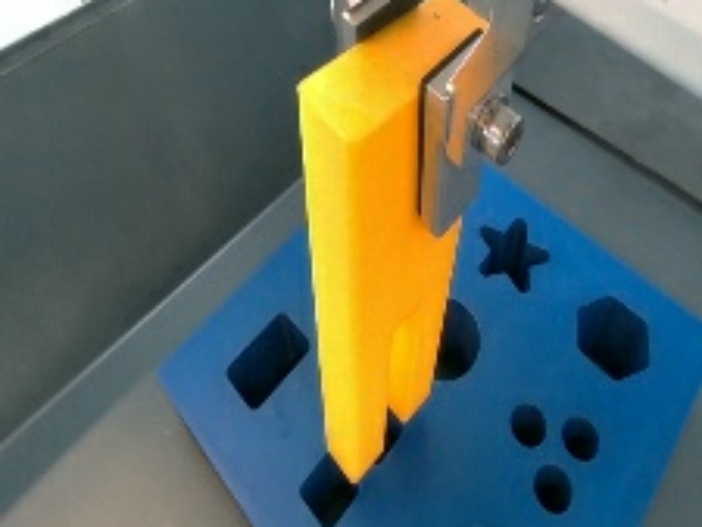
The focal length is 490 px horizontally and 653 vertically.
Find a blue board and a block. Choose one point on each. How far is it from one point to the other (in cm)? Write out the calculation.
Blue board: pixel (566, 385), depth ~ 26.3 cm
Block: pixel (382, 279), depth ~ 14.8 cm
Difference in the image plane ~ 10.8 cm
Depth difference = 26.3 - 14.8 = 11.5 cm
Total distance = sqrt(difference in the image plane**2 + depth difference**2) = sqrt(10.8**2 + 11.5**2) = 15.8 cm
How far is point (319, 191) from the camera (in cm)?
12.6
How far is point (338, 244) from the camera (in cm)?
13.3
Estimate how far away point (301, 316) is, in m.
0.288
